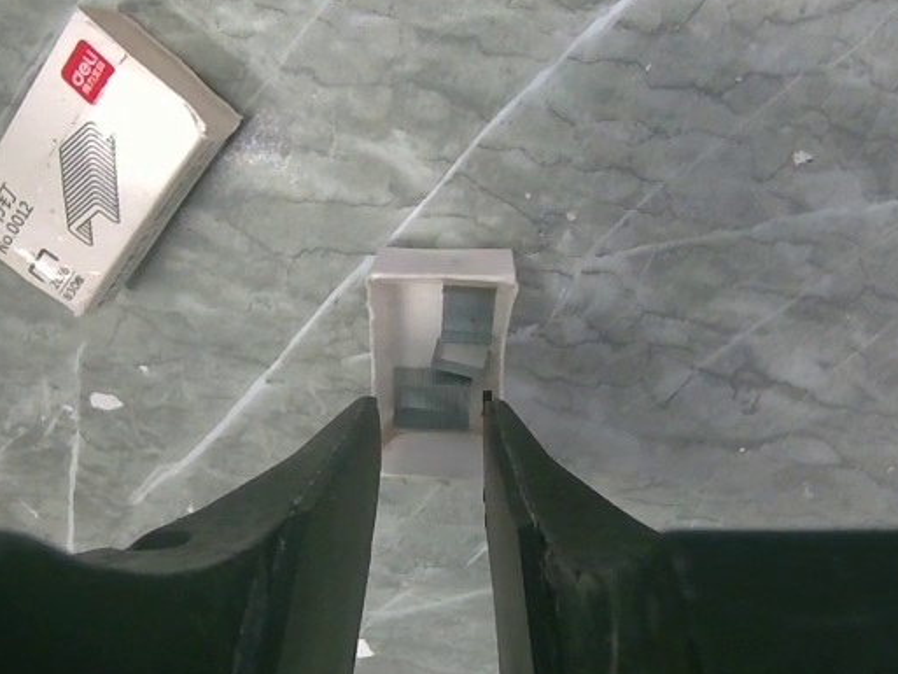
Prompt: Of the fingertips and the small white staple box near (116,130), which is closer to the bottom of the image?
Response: the fingertips

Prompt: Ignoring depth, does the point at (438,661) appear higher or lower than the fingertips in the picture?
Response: lower

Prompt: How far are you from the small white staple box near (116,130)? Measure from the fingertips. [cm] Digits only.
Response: 8.2

